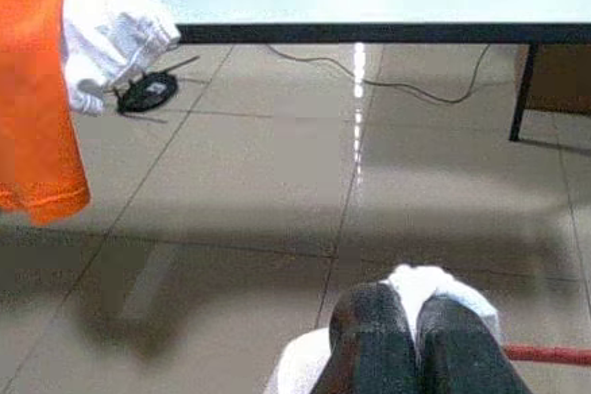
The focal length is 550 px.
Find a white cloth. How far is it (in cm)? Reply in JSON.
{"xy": [119, 30], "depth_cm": 45.7}
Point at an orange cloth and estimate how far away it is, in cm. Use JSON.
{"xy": [2, 135], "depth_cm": 46.9}
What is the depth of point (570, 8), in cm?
46.1
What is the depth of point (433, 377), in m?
0.072
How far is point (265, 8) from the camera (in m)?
0.474
